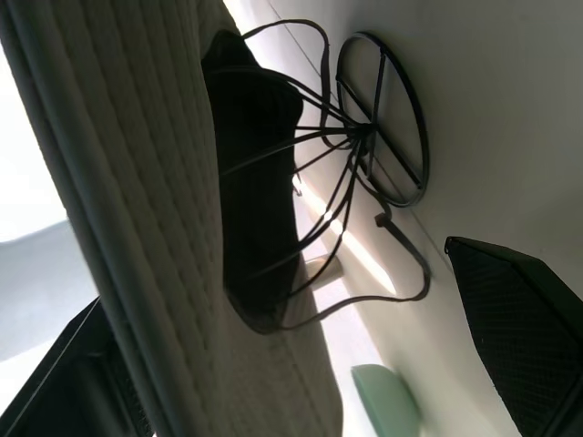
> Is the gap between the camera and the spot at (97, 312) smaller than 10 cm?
Yes.
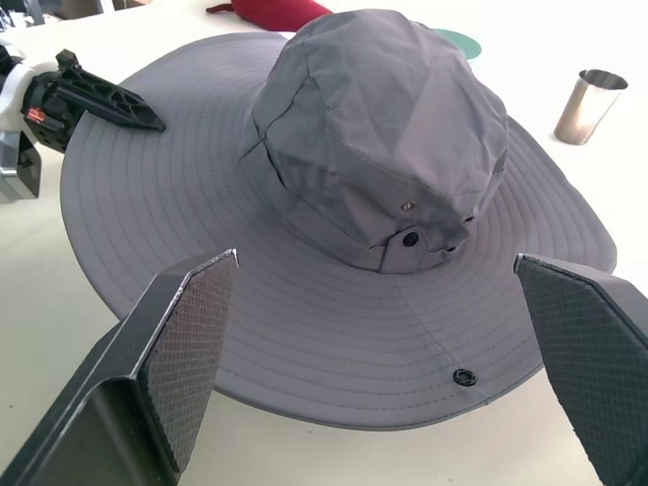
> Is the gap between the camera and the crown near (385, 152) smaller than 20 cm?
Yes.
